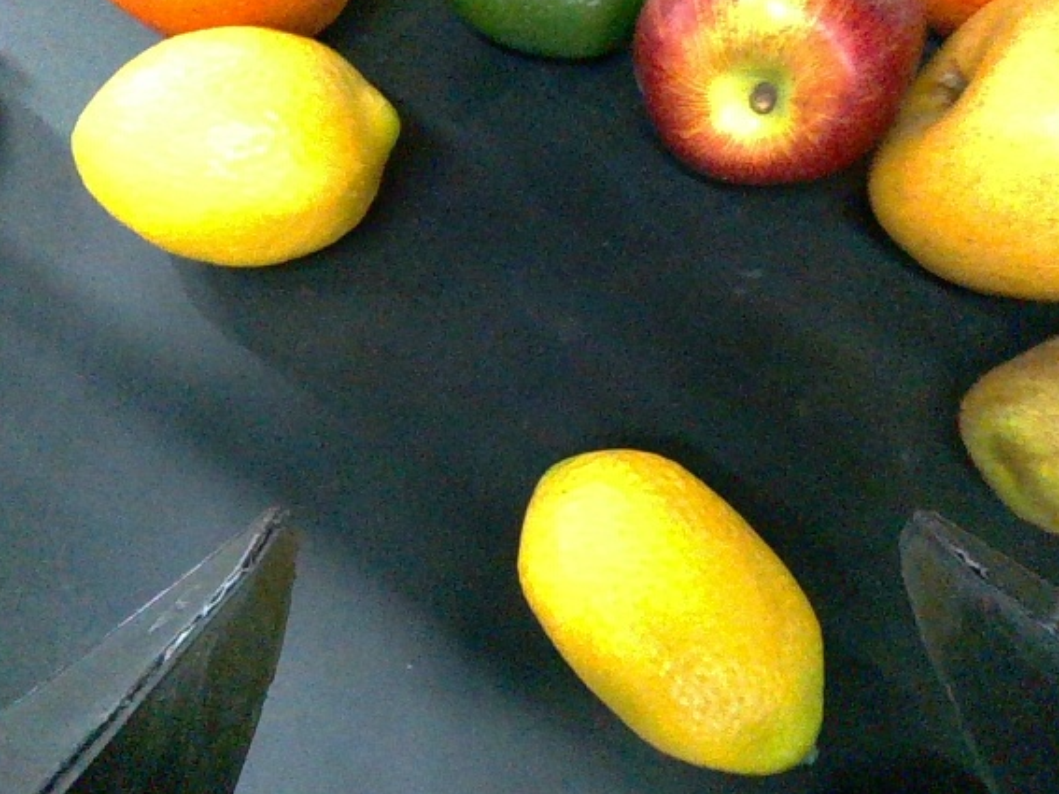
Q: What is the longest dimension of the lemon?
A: Approx. 0.086m.
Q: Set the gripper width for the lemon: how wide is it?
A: Approx. 0.051m.
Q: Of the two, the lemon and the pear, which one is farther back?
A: The pear.
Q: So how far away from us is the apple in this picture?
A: Approx. 0.193m.
